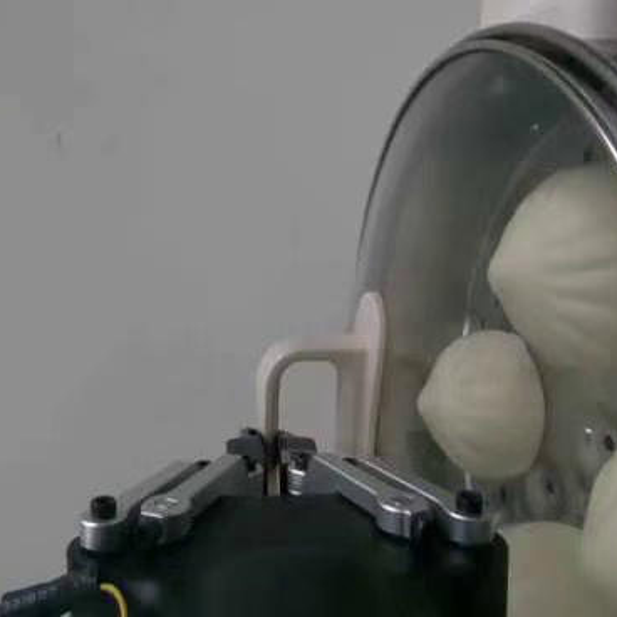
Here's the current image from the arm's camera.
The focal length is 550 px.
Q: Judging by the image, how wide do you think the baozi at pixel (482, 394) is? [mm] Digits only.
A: 60
